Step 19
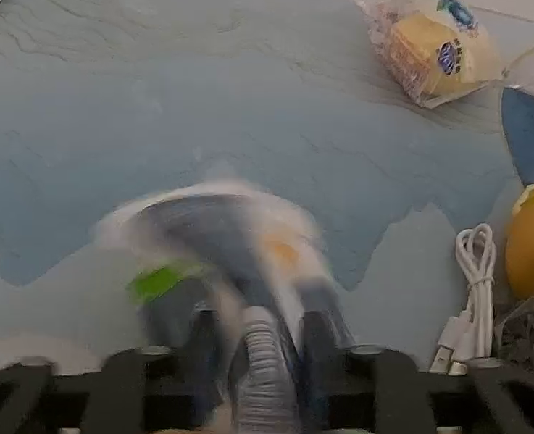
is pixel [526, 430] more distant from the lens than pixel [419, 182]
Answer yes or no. No
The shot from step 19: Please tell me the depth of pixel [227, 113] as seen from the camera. 27.0cm
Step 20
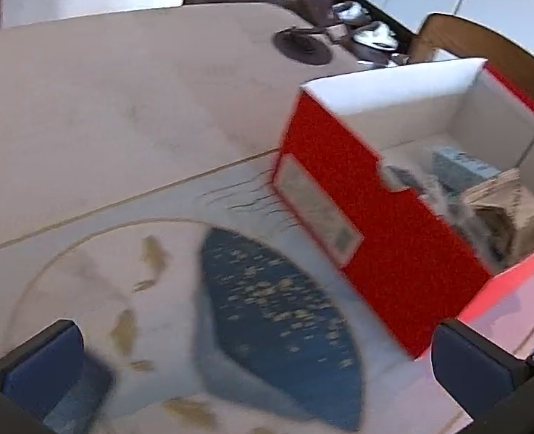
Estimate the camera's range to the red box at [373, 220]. 39.8cm
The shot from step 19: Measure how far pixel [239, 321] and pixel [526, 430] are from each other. 8.2cm
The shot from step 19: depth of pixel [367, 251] 23.7cm
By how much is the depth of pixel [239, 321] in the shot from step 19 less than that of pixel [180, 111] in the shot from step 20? 40.0cm
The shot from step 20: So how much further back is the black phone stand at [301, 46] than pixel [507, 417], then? 61.8cm
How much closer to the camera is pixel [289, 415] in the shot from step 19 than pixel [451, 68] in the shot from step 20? 41.6cm
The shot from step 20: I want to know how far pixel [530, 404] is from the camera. 8.2cm
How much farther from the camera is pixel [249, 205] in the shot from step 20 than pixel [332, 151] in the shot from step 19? 20.7cm
